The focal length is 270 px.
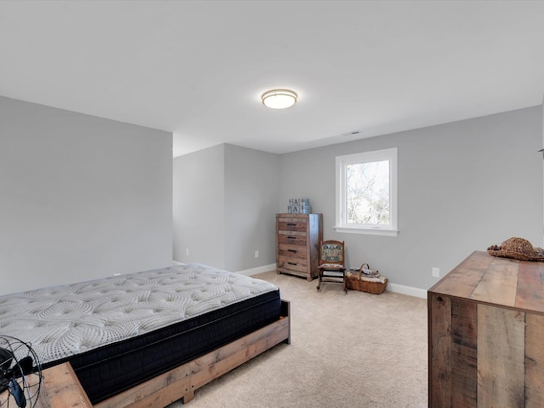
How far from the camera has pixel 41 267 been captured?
2.82 meters

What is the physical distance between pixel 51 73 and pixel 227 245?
3272 mm

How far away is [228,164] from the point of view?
477 cm

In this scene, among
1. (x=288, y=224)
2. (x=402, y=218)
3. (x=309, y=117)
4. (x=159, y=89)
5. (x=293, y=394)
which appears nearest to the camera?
(x=293, y=394)

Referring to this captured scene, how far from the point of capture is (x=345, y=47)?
190cm

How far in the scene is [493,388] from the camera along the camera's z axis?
99cm

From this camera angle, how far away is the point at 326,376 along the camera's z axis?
2075 millimetres

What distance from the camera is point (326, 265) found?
172 inches

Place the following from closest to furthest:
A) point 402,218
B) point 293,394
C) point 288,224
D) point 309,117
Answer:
point 293,394, point 309,117, point 402,218, point 288,224

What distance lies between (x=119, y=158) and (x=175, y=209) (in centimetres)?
250

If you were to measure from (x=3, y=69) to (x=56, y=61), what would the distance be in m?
0.52

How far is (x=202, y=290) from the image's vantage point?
219 cm

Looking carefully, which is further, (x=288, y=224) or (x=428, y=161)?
(x=288, y=224)

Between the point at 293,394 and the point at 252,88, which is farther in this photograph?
the point at 252,88

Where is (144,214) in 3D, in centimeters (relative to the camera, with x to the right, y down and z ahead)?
(-174, 14, 368)

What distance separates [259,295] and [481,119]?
341 centimetres

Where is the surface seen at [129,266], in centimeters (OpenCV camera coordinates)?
(-186, 81, 350)

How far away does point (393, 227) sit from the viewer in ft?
13.7

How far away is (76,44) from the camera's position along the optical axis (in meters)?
1.81

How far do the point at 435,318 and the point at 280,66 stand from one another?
6.35ft

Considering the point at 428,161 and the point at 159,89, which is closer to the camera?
the point at 159,89

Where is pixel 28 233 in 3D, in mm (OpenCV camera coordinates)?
(-2533, 308, 2753)

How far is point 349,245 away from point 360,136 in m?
1.77
